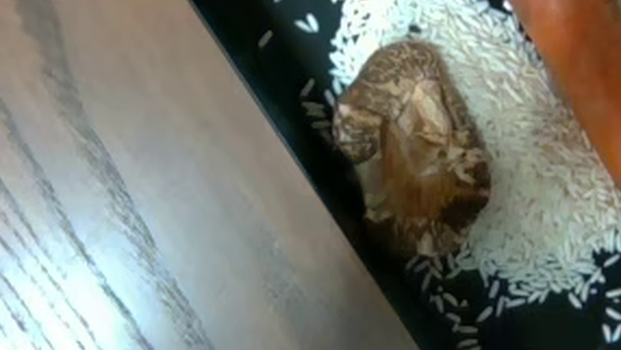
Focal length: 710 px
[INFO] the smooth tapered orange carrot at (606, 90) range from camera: 20.8 centimetres
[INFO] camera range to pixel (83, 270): 23.5 centimetres
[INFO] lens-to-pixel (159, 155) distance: 23.4 centimetres
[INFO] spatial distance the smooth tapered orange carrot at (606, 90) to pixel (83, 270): 17.4 centimetres
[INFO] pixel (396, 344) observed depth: 23.6 centimetres
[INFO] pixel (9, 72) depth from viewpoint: 23.3 centimetres
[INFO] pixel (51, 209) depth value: 23.5 centimetres
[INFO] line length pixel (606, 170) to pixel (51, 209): 18.1 centimetres
